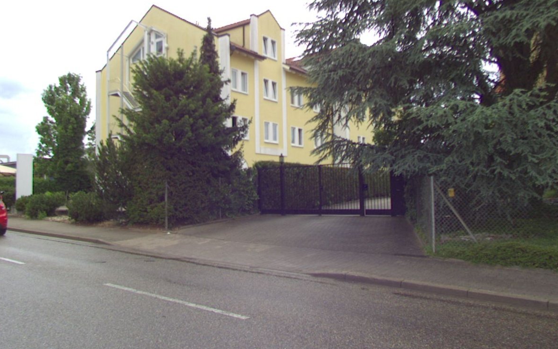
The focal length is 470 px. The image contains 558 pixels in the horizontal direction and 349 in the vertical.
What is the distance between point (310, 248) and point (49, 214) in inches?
571

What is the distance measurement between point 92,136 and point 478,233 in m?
42.4

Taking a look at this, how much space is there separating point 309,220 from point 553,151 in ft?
29.3

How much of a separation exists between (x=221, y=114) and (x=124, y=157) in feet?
15.2

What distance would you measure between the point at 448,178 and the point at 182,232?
8028mm

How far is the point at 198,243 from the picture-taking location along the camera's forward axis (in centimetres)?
1269

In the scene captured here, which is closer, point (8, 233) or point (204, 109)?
point (8, 233)

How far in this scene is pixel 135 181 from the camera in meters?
15.7

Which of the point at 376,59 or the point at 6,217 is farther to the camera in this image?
the point at 6,217

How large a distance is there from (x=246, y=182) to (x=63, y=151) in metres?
28.5

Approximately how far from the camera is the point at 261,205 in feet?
62.2

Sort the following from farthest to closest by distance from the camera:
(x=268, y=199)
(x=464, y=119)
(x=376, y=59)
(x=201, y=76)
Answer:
1. (x=268, y=199)
2. (x=201, y=76)
3. (x=376, y=59)
4. (x=464, y=119)

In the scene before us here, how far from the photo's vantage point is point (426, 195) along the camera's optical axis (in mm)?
11546

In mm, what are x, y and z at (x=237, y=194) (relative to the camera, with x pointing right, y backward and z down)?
(-1584, -17802, 737)

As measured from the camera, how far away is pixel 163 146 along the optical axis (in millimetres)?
14781

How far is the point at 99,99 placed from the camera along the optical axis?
37732mm

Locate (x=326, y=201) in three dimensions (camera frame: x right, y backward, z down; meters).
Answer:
(2.31, -23.47, 1.28)

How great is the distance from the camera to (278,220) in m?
16.8

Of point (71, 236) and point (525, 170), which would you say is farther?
point (71, 236)

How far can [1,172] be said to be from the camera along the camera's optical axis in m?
41.3

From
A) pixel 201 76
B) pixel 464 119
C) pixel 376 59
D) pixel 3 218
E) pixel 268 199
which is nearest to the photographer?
pixel 464 119

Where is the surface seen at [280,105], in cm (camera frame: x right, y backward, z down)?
(5, -3666, -525)

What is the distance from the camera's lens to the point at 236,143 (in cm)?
1902
